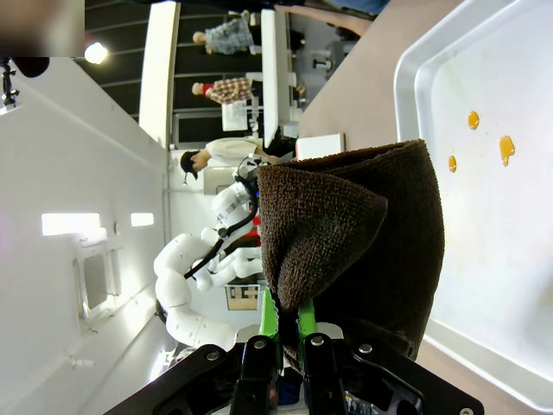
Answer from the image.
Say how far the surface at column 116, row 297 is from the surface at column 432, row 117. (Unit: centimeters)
Around 372 centimetres.
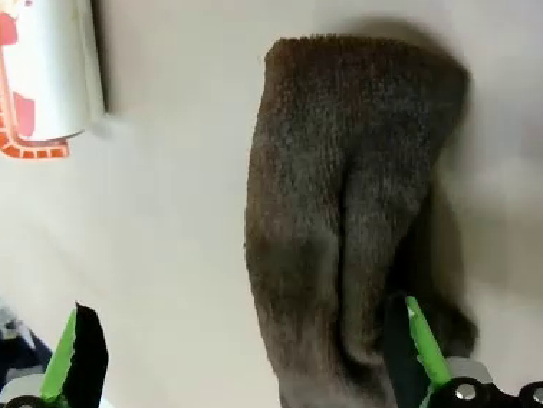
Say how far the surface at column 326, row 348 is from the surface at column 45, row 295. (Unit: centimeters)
Around 45 centimetres.
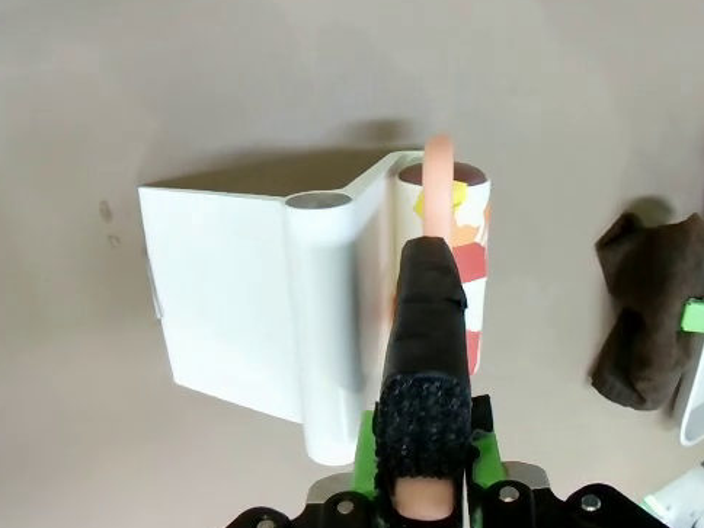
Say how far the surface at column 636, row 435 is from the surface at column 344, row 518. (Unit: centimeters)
Around 48 centimetres.
